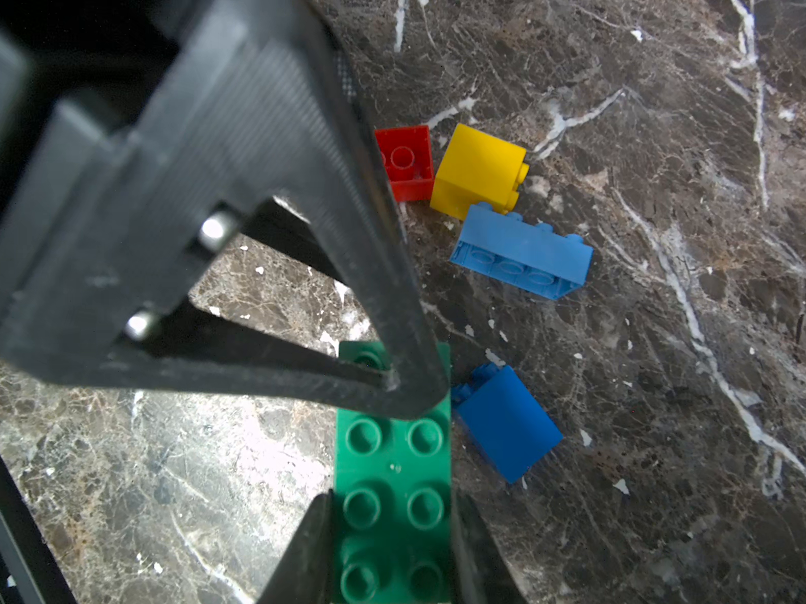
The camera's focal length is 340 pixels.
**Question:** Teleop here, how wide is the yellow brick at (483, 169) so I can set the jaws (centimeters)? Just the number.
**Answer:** 4.2

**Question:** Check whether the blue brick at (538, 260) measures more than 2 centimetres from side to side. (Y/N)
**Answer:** Y

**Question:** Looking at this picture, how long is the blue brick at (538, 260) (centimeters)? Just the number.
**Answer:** 6.3

